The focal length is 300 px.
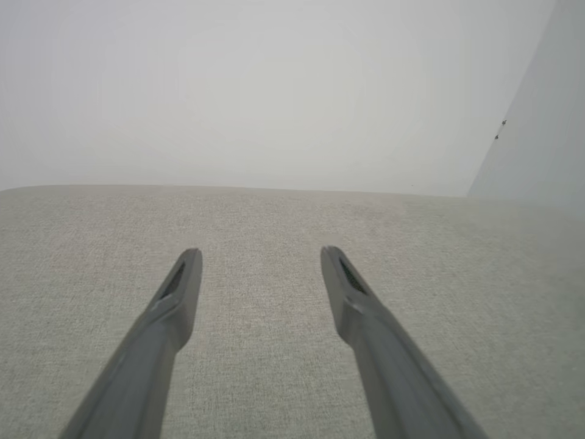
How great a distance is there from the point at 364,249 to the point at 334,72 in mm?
399

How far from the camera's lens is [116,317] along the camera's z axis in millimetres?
234

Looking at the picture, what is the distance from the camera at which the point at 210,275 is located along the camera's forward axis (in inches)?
11.29

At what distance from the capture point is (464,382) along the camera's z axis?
240mm

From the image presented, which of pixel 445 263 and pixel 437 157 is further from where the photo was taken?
pixel 437 157

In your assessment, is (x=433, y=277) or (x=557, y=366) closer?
(x=557, y=366)

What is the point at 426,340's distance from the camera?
0.264m

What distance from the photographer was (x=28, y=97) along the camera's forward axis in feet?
1.584

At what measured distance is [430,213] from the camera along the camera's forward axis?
47.7cm

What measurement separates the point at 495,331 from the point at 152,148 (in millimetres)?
601

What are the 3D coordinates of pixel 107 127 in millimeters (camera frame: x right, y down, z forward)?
(-352, -176, 542)

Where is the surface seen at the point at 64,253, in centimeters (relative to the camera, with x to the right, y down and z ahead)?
(-23.1, 3.5, 28.7)

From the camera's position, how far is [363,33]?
0.565 meters

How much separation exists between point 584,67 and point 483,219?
44.7cm

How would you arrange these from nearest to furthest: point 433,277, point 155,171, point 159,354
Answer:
point 159,354 → point 433,277 → point 155,171

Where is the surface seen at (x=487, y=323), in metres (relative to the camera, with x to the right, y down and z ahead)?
(0.178, 0.095, 0.292)

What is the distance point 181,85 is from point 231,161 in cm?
17.8

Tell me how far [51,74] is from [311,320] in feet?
1.933

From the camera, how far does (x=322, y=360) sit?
0.233m

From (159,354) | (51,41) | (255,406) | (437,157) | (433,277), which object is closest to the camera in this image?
(159,354)

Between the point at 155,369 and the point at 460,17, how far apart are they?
767 mm

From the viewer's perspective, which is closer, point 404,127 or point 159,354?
point 159,354

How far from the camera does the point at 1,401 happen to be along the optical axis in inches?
6.72
